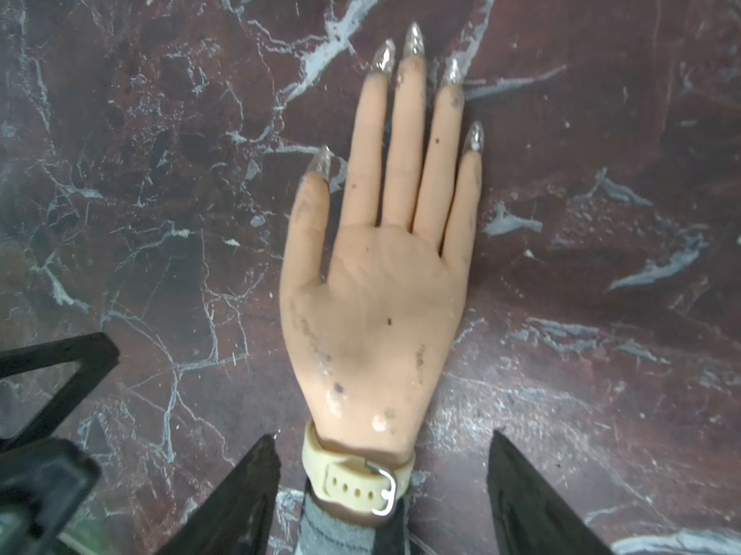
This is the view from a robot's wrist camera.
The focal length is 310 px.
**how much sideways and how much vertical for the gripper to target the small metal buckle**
0.3 cm to the right, 5.3 cm down

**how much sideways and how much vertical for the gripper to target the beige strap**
1.4 cm to the left, 4.7 cm down

